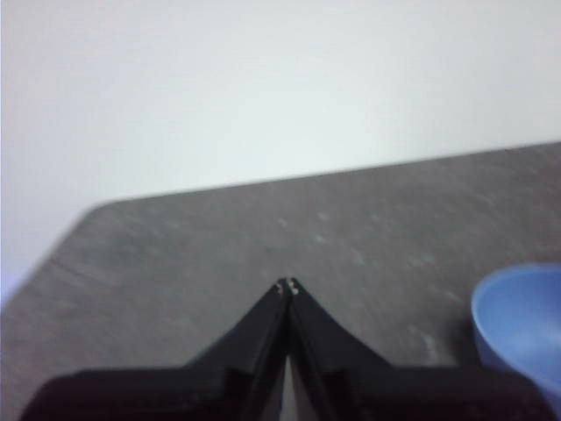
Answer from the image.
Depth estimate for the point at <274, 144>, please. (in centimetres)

79.8 cm

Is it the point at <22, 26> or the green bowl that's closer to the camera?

Green bowl not visible

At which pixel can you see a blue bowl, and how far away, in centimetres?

<521, 320>, 36.0 cm

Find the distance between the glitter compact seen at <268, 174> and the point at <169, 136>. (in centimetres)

Not in the image

